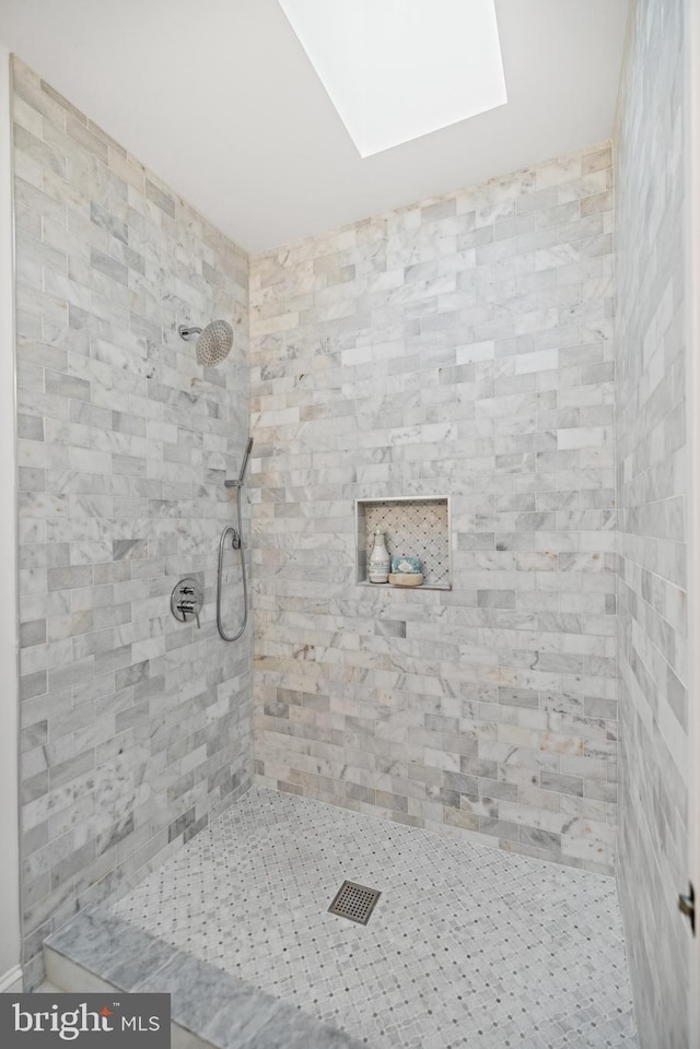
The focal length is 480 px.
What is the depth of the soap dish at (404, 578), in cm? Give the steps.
Endpoints: (388, 580), (424, 580)
True size ~ 16.2 cm
Size in pixels = 424 - 388 = 36 px
Distance = focal length * true size / size in pixels = 480 * 16.2 / 36 = 216.0 cm
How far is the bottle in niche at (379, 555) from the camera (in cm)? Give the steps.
Endpoints: (381, 528), (376, 584)
True size ~ 26.6 cm
Size in pixels = sqrt((381 - 376)**2 + (584 - 528)**2) = 56 px
Distance = focal length * true size / size in pixels = 480 * 26.6 / 56 = 228.0 cm
